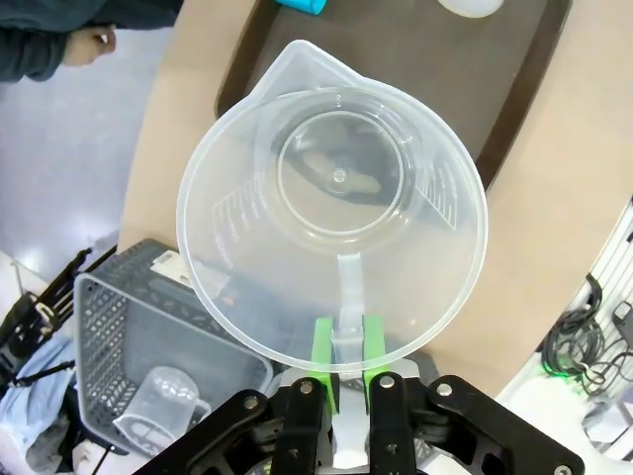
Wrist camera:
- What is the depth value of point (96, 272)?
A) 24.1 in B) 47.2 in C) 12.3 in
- C) 12.3 in
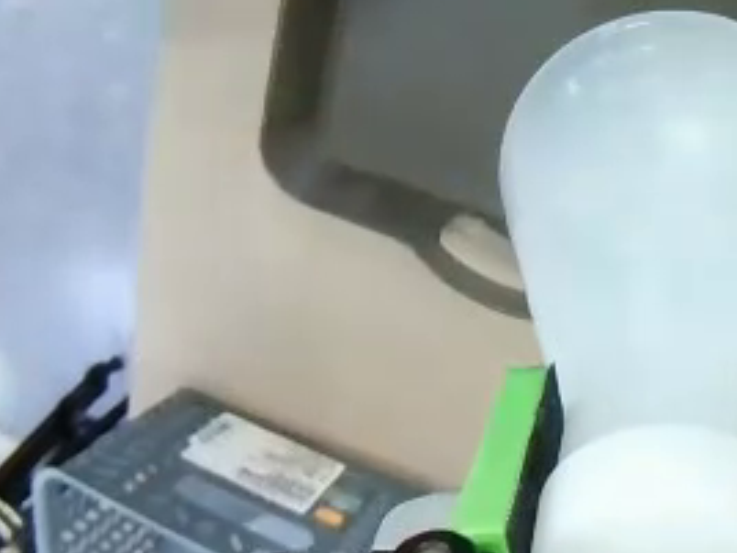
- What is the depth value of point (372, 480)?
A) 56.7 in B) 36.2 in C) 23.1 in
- C) 23.1 in
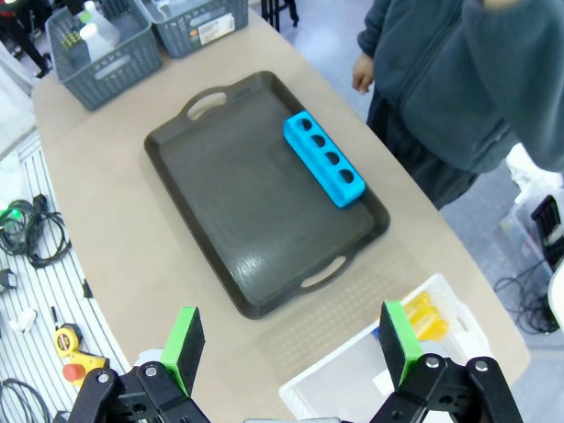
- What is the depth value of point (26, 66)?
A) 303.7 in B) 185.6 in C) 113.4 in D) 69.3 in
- D) 69.3 in
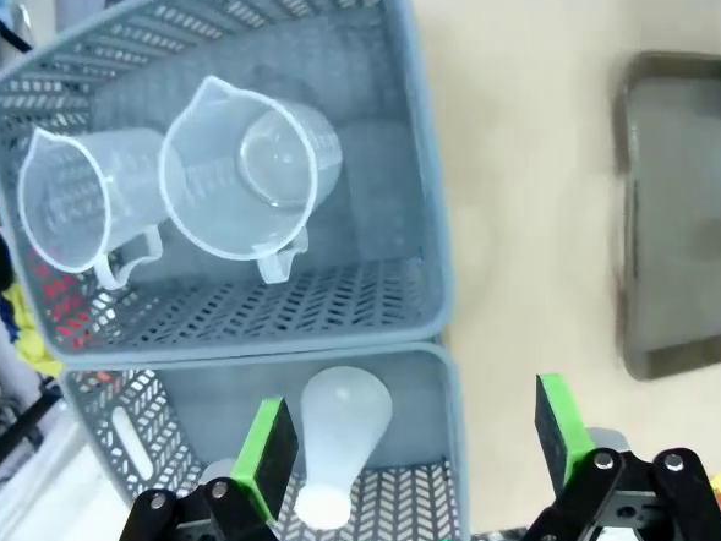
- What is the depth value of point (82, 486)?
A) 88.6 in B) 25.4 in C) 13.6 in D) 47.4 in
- D) 47.4 in
